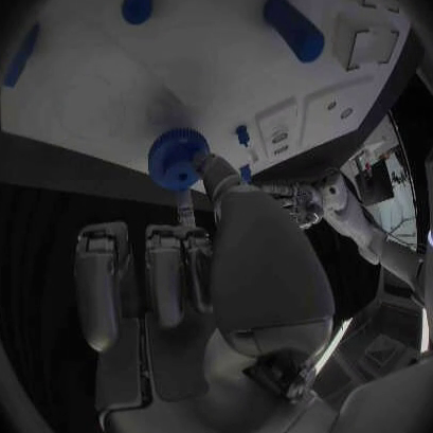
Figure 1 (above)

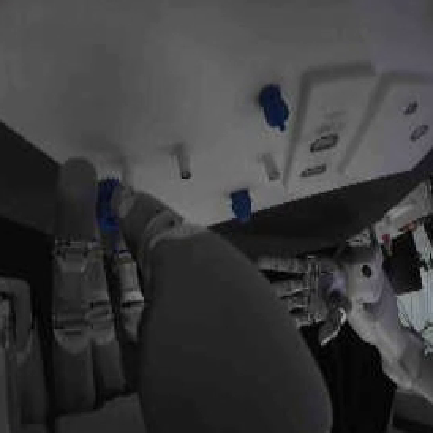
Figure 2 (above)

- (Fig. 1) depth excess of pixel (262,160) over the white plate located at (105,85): 200 millimetres
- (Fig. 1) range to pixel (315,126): 177 millimetres
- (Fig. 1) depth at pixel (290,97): 127 millimetres
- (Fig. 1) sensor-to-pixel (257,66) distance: 83 millimetres
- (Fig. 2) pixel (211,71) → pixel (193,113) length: 26 millimetres
